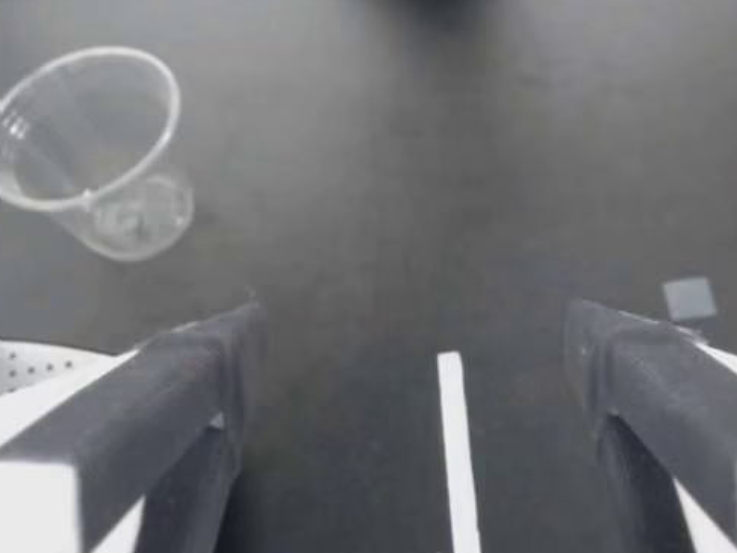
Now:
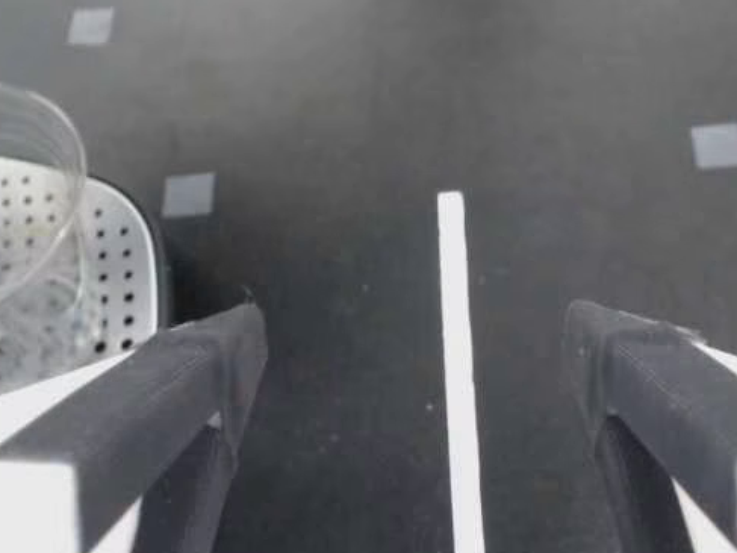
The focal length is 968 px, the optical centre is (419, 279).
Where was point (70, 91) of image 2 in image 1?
[104, 276]
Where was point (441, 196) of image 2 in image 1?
[440, 356]
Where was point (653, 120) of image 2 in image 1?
[628, 277]
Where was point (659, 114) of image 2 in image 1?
[633, 271]
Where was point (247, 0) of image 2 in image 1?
[260, 185]
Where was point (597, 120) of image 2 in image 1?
[577, 280]
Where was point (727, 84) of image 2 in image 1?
[692, 240]
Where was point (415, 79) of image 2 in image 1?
[412, 250]
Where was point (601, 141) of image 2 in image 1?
[582, 299]
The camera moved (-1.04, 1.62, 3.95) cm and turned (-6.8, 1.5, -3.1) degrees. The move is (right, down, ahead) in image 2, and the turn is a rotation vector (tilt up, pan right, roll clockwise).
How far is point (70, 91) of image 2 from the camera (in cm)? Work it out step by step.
In image 1: (104, 276)
Lens distortion: small
With the camera's turn undone = (104, 276) rotated by (6.8, -1.5, 3.1) degrees = (77, 142)
Disparity in y = 142 - 91 = 51 px
Pixels from centre = 142 - 279 = -137 px
Depth = (focal length * move down - pixels from centre * move ahead) / disparity = (968 * 1.62 - (-137) * 3.95) / 51 = (1568.16 - (-541.15)) / 51 = 2109.31 / 51 = 41.4 cm
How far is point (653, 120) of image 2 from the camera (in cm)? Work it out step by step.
In image 1: (628, 277)
Lens distortion: small
With the camera's turn undone = (628, 277) rotated by (6.8, -1.5, 3.1) degrees = (606, 173)
Disparity in y = 173 - 120 = 53 px
Pixels from centre = 173 - 279 = -106 px
Depth = (focal length * move down - pixels from centre * move ahead) / disparity = (968 * 1.62 - (-106) * 3.95) / 53 = (1568.16 - (-418.7)) / 53 = 1986.86 / 53 = 37.5 cm
